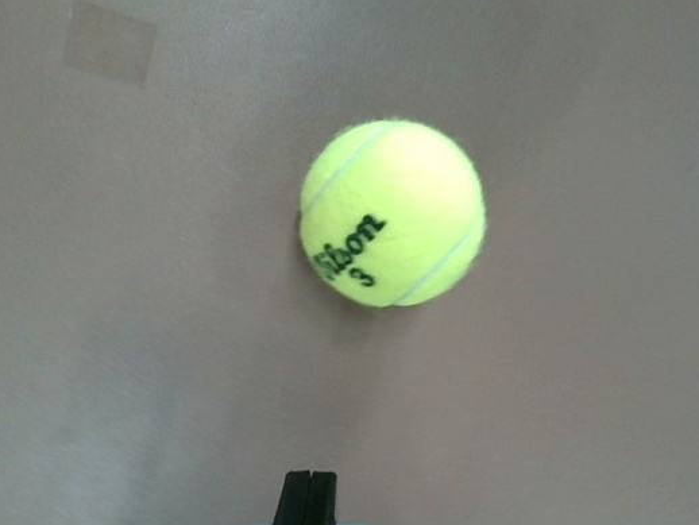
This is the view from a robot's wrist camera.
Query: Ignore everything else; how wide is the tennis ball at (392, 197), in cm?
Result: 6.4 cm
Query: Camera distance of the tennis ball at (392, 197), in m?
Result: 0.165 m
